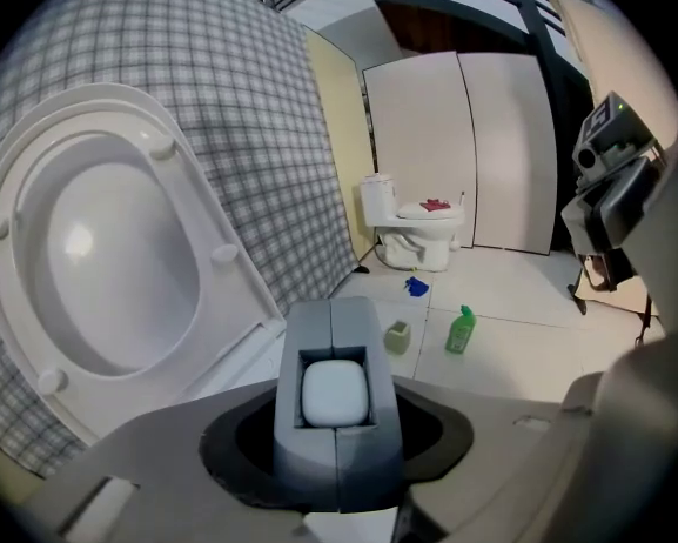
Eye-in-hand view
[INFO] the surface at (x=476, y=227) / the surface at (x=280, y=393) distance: 183.5 cm
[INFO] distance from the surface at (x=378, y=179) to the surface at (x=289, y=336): 114.0 cm
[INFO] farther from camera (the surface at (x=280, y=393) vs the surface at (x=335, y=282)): the surface at (x=335, y=282)
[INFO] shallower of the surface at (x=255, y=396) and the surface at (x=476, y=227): the surface at (x=255, y=396)
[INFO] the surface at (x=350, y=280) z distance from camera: 124.1 cm
